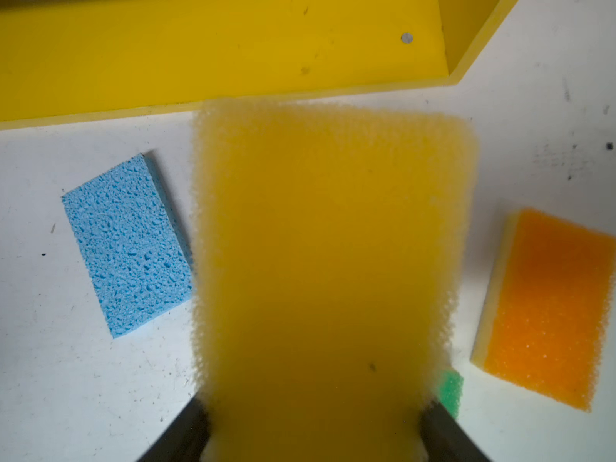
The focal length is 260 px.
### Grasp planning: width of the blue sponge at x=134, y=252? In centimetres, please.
Around 7.8 cm, I'd say.

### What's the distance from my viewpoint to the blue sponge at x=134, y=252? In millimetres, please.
Looks like 206 mm.

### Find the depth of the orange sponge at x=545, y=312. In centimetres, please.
Its depth is about 17.9 cm.

